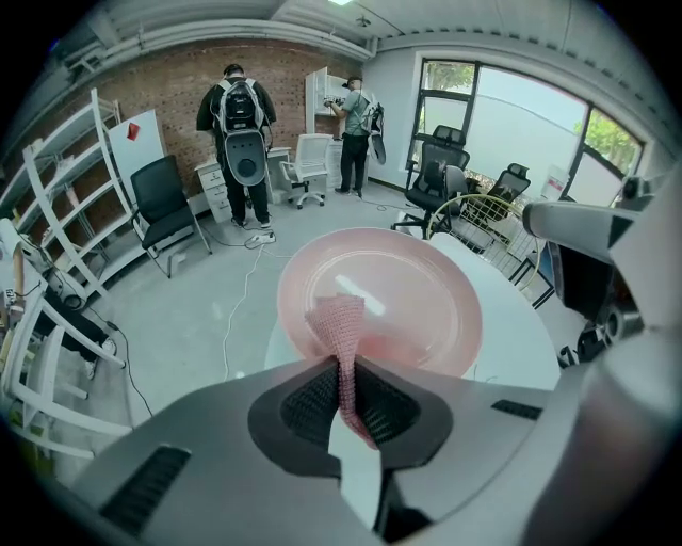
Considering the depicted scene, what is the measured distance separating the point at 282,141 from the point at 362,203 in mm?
1566

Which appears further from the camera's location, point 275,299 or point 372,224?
point 372,224

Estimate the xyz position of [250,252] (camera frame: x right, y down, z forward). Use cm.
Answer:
(-81.7, -20.3, 130.8)

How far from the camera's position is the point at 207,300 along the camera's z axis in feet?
3.097

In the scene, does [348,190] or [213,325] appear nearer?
[213,325]

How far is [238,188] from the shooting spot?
1.312 metres

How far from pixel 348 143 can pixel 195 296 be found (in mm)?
2360

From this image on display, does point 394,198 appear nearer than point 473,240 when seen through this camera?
No

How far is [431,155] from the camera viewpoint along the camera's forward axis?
129.4 centimetres

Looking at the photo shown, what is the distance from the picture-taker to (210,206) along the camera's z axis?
1.501 m

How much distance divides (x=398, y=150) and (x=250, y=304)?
3196 mm

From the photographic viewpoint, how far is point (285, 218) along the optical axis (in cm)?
173.4

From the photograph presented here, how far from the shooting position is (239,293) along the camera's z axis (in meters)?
1.007

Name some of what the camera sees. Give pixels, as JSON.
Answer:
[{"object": "pink cloth", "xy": [339, 319]}]

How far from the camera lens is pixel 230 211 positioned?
1.699 metres

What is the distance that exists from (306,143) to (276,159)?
23.80 inches

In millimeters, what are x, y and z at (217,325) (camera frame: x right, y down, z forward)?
(-778, 316, 830)

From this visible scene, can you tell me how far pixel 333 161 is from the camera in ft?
6.906
